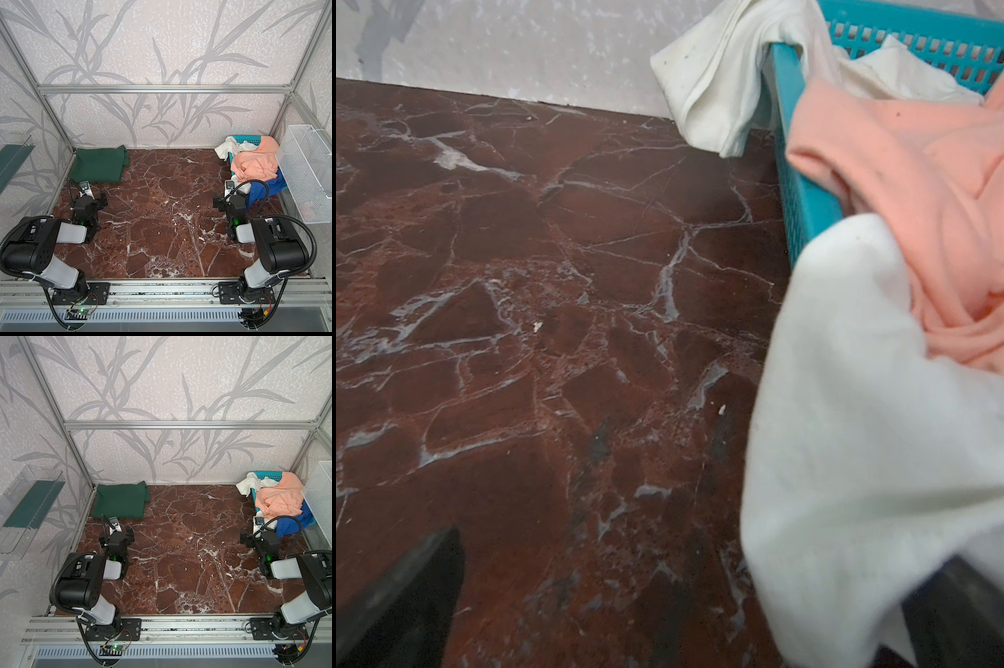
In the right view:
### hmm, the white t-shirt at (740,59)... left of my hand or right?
right

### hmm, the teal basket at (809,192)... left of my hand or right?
right

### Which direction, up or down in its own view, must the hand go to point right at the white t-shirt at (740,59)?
up

